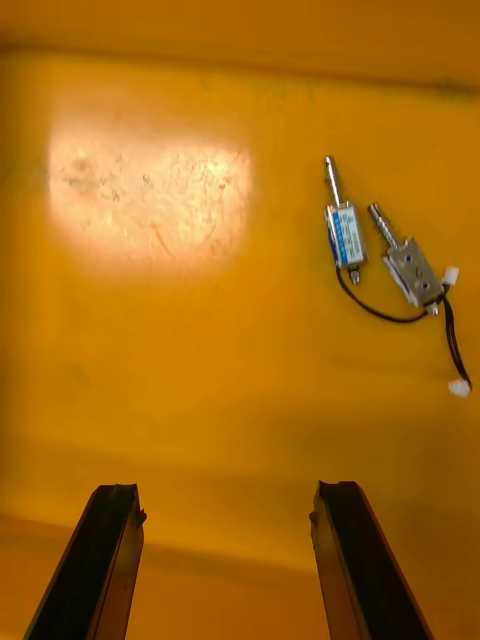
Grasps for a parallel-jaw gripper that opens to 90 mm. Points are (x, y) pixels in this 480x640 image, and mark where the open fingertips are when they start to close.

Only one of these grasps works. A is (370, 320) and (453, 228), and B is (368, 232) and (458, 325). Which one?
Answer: A

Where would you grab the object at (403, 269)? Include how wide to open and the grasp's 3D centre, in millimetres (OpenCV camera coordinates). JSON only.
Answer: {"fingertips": [[374, 290], [441, 250]], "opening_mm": 38, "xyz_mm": [89, -20, 196]}

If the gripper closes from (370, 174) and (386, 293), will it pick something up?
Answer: No

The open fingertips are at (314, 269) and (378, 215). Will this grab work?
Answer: Yes

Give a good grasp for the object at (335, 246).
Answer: [[311, 252], [376, 228]]

